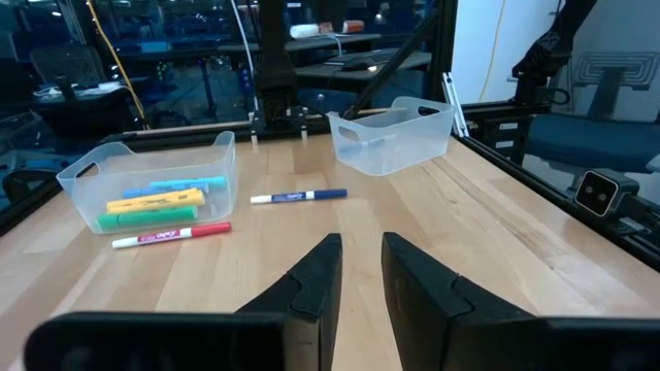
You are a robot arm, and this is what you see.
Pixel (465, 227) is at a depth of 16 inches.
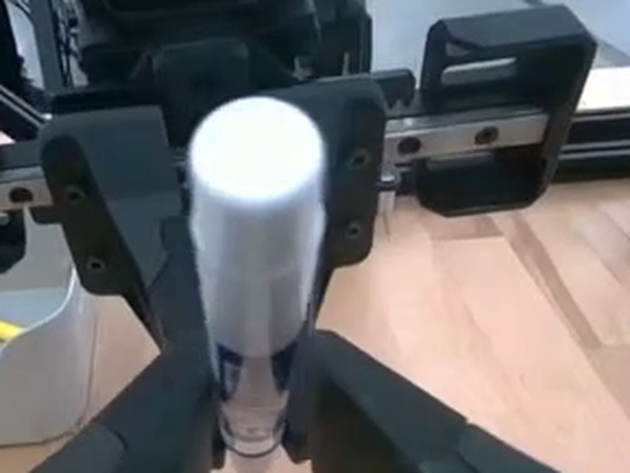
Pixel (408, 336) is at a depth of 17 inches.
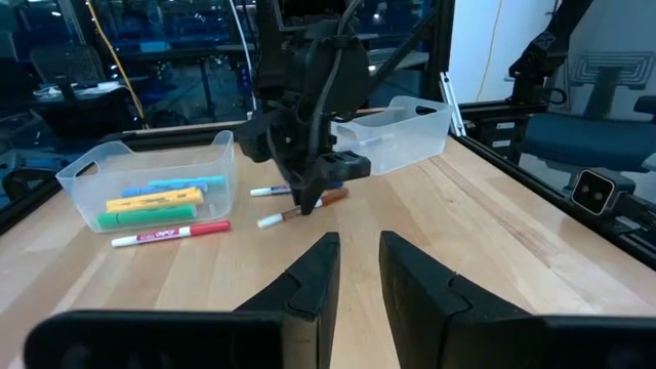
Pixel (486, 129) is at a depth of 31 inches.
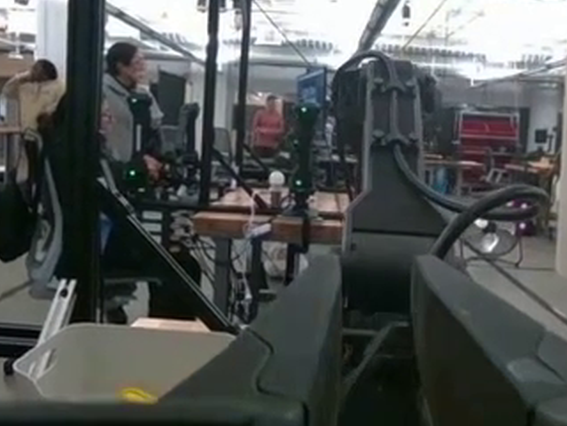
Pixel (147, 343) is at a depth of 28 inches.
